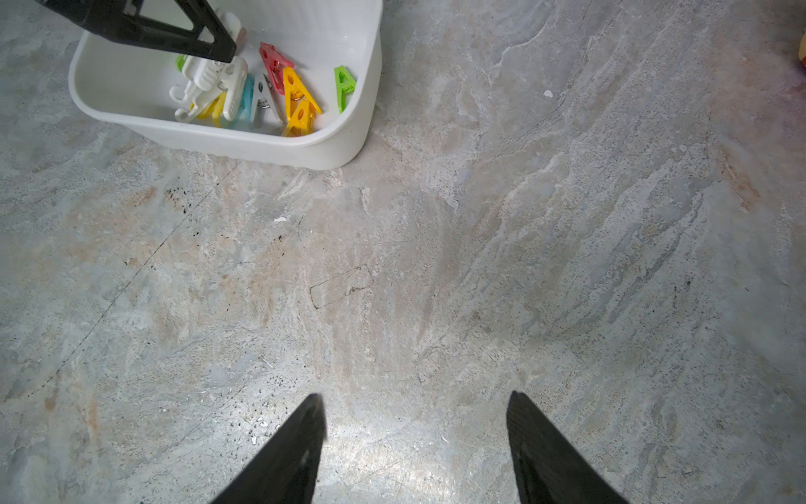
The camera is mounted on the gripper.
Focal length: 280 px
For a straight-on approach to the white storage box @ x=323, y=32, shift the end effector 9.3 cm to the left and 14.4 cm up.
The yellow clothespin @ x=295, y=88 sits 28.7 cm from the gripper's fingertips.
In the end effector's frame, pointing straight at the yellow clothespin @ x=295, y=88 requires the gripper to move up.
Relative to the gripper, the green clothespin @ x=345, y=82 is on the left.
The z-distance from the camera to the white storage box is 29.4 cm.
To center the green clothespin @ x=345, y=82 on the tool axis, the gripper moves 6.5 cm to the left and 10.0 cm up.
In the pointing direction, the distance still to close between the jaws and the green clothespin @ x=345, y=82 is 24.9 cm.
